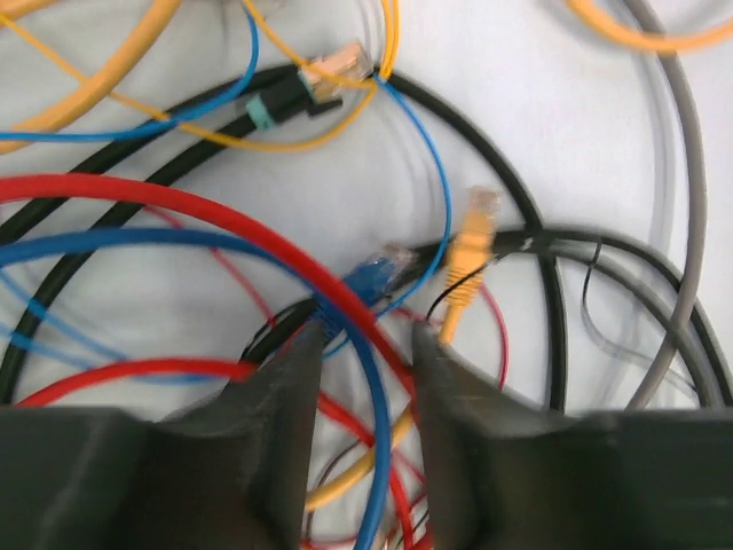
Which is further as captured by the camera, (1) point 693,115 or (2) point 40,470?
(1) point 693,115

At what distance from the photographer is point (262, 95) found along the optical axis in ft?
0.47

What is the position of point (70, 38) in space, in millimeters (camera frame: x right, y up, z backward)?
(-94, 75, -139)

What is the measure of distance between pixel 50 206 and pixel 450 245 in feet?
0.45

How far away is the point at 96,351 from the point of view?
0.15 metres

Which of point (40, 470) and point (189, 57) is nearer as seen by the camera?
point (40, 470)

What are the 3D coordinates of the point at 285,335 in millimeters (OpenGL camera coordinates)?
(-30, -20, -161)

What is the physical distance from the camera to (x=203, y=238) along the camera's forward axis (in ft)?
0.48

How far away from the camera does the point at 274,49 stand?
0.15 meters

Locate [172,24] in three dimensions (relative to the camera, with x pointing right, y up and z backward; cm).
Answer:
(-6.5, 8.3, -14.6)

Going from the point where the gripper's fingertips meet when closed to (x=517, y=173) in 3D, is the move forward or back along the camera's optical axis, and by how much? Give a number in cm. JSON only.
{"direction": "forward", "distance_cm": 3.2}

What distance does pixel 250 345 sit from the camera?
0.535ft

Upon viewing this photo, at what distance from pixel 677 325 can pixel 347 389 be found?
0.14 meters

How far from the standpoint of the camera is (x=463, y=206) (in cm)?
17.7

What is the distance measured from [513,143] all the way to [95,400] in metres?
0.18

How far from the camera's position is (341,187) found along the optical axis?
0.543ft

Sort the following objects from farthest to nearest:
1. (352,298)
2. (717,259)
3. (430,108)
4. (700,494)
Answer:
(717,259)
(430,108)
(352,298)
(700,494)

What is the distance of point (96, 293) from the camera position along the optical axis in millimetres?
150

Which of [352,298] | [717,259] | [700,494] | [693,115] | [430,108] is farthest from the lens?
[717,259]

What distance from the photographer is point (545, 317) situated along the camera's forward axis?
0.636 ft

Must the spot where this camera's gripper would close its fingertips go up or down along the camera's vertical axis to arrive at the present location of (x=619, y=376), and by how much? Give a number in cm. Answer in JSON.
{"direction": "down", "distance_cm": 2.8}

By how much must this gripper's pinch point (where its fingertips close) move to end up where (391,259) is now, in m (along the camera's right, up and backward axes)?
(0.009, 0.025, -0.014)

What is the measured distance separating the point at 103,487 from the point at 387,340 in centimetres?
11.7

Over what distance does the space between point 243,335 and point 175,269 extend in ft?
0.11

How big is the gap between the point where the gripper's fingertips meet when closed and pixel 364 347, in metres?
0.006

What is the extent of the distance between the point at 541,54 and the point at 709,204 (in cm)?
11.0
